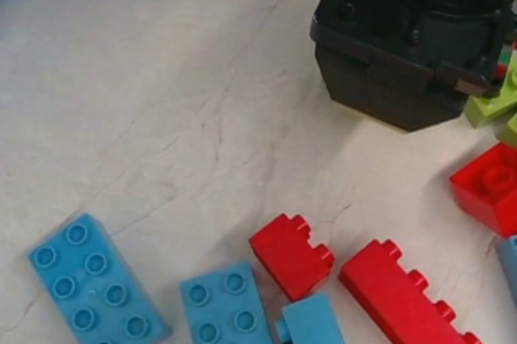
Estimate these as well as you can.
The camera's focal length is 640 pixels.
Input: If you kept only the pixel columns with index below width / 2, would the red lego @ (x=414, y=323) still be visible? Return JSON.
Output: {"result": "no"}
Input: Of the red lego @ (x=414, y=323) and the light blue brick @ (x=109, y=312), how many sit further right in the photo than the light blue brick @ (x=109, y=312): none or one? Return JSON.
Output: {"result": "one"}
Input: Which side edge, left or right, could the light blue brick @ (x=109, y=312) reach only after the longer sideways trip? Return JSON.
Output: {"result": "right"}
